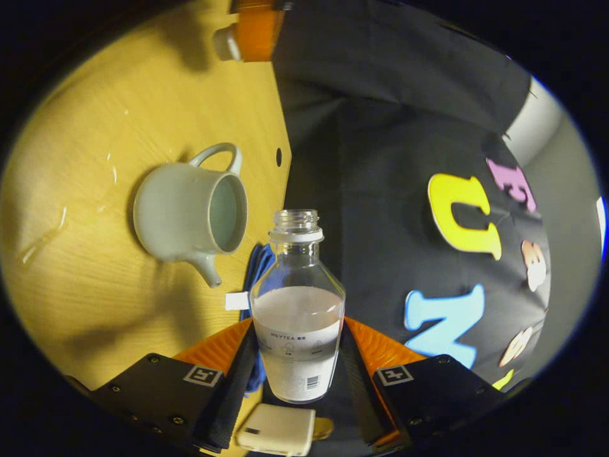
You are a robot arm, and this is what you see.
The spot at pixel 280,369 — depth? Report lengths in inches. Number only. 4
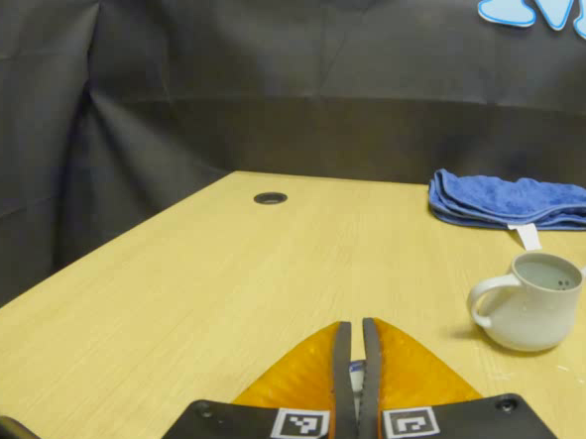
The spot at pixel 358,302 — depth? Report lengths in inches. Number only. 11
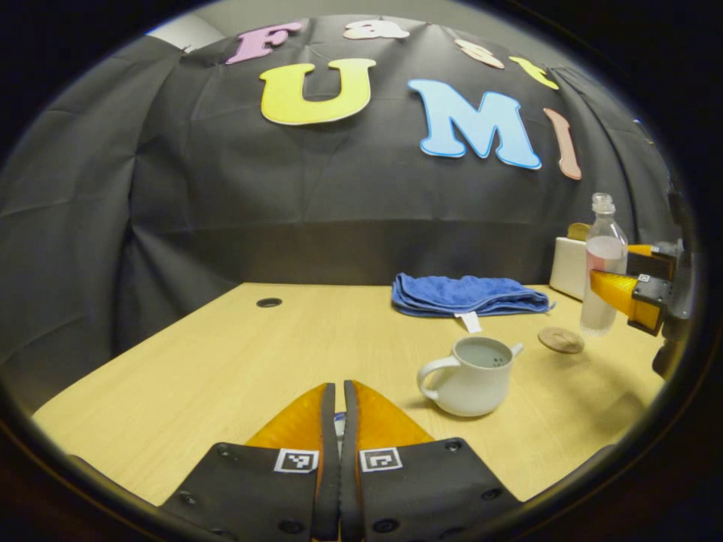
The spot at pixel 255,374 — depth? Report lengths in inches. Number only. 10
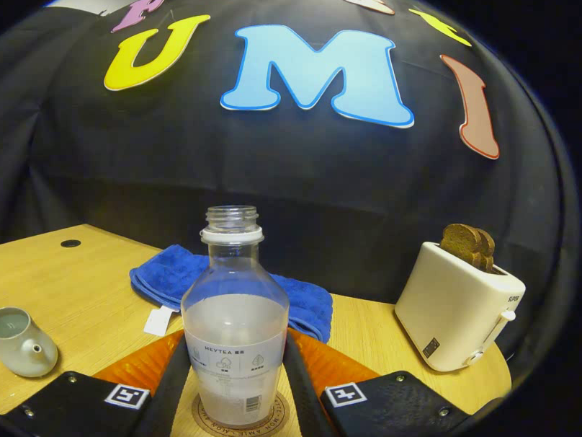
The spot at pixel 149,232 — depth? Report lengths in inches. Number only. 18
